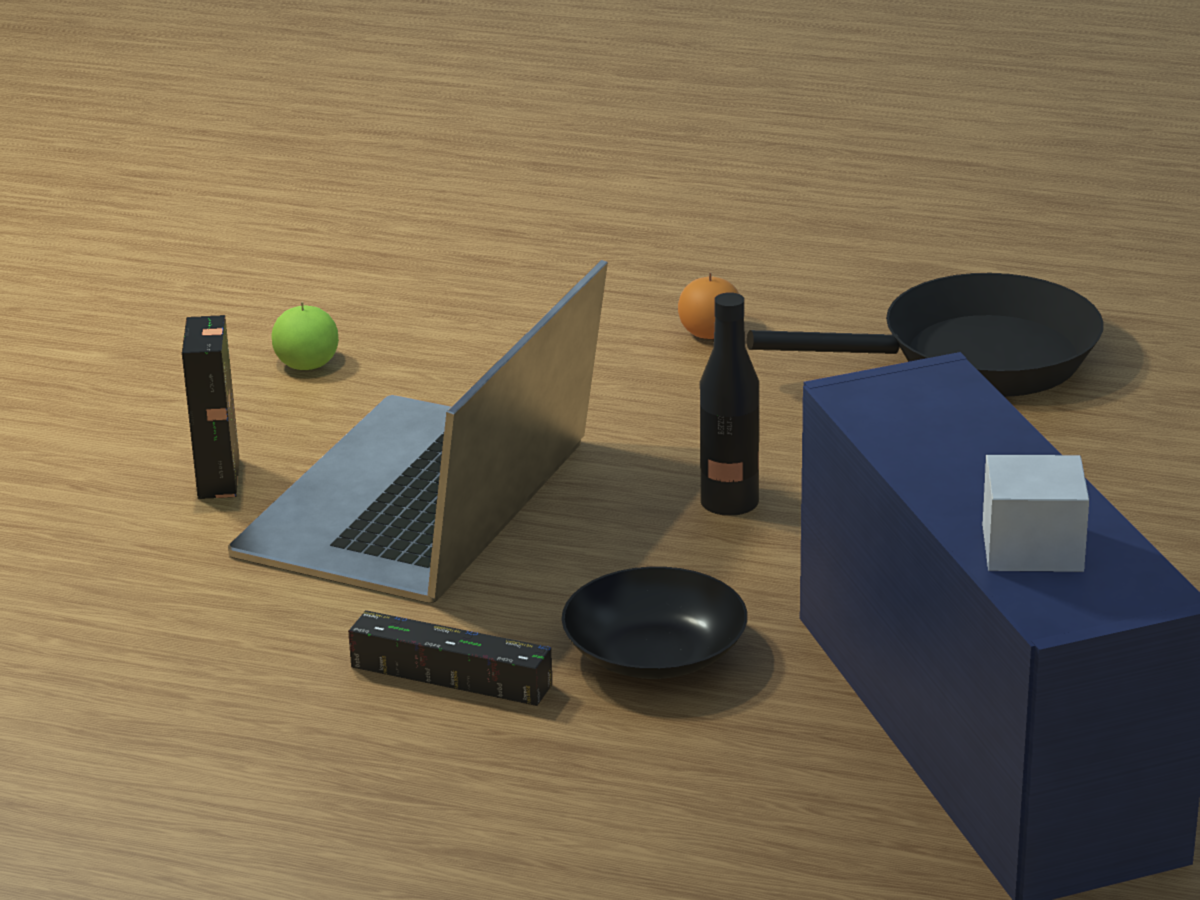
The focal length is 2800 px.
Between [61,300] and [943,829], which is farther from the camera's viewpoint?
[61,300]

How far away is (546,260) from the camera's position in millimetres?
3377

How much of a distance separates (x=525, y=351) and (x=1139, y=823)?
779mm

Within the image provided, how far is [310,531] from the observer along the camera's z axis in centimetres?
281.8

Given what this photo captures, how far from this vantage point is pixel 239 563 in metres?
2.791

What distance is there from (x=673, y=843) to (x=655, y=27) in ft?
6.258

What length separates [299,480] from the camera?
2.908 metres

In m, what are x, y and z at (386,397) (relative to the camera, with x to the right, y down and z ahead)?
(-0.233, -0.057, 3.060)

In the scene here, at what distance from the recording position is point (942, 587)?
7.631 ft

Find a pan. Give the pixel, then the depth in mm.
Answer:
(977, 322), 3200 mm

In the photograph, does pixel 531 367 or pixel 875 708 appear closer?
pixel 875 708

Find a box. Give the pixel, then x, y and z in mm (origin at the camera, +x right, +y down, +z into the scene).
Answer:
(1035, 513), at (349, 51, 2244)

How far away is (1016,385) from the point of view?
3.036 meters

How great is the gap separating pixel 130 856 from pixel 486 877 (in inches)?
12.08

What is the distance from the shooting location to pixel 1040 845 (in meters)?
2.271

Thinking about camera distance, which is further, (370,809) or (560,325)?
(560,325)

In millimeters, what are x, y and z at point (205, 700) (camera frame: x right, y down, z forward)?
(-364, 231, 2584)

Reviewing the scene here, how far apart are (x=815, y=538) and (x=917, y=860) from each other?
364 mm

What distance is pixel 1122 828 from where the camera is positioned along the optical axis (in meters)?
2.293
